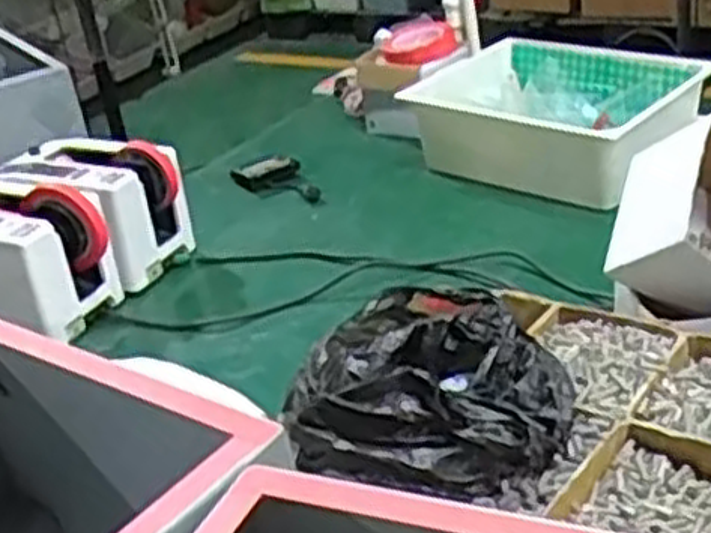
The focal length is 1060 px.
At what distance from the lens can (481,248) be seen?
124.2 cm

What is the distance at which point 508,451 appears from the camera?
70.8cm

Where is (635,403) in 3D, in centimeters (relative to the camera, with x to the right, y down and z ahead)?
(20.9, 10.2, 77.9)

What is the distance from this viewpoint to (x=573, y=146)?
1262mm

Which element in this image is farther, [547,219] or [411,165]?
[411,165]

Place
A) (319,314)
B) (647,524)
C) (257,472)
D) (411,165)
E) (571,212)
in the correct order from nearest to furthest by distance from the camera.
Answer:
(257,472) → (647,524) → (319,314) → (571,212) → (411,165)

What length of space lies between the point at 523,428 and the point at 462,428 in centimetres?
4.8

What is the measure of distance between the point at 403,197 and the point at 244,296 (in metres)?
0.281

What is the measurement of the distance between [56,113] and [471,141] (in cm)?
58.1

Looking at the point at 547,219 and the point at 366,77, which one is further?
the point at 366,77

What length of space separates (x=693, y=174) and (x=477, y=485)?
319 mm

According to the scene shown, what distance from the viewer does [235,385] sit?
1060 millimetres

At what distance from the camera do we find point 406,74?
1.499m

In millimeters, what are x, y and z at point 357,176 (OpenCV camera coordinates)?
(2, -122, 1442)

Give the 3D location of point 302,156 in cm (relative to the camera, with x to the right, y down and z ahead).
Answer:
(-7.7, -16.1, 156.5)

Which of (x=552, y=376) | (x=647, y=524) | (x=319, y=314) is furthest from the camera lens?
(x=319, y=314)

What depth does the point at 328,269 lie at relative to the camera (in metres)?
1.243

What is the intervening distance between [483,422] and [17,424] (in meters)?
0.309

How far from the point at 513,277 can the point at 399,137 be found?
0.435 m

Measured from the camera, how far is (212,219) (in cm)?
138.9

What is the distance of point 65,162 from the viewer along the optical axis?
1.265 metres

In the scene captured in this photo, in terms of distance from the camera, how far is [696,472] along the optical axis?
733mm

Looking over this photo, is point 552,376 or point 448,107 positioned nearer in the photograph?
point 552,376
